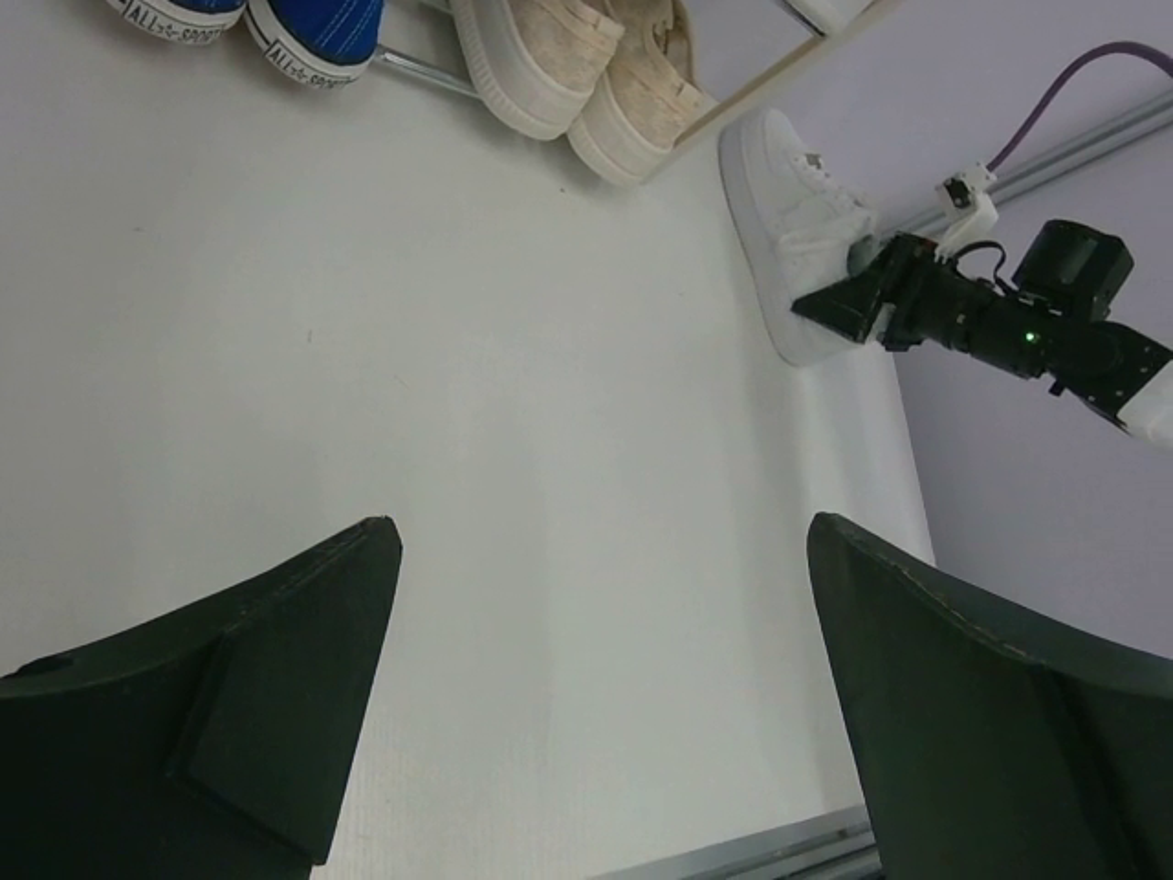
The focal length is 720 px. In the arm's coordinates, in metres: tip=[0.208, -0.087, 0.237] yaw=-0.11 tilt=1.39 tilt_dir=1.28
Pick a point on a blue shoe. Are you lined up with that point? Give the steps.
Blue shoe: pixel (319, 41)
Where the gripper would land if lowered vertically: (233, 653)
Error right in the image ≈ -0.042 m (measured parallel to the ground, though from here the point appears right of the landing spot)
Error up in the image ≈ 0.278 m
Image right, in the arm's axes = (cos(yaw), sin(yaw)) = (cos(-0.11), sin(-0.11)) = (0.994, -0.110)
Image up, in the arm's axes = (-sin(yaw), cos(yaw)) = (0.110, 0.994)
Move = error right × image right + error up × image up = -0.042 × (0.994, -0.110) + 0.278 × (0.110, 0.994) = (-0.011, 0.281) m
New position = tip + move = (0.208, -0.087) + (-0.011, 0.281) = (0.197, 0.194) m
Length of the move = √((-0.011)² + 0.281²) = 0.281 m
Lined up (within 0.02 m)? 0.281 ≥ 0.02, so no
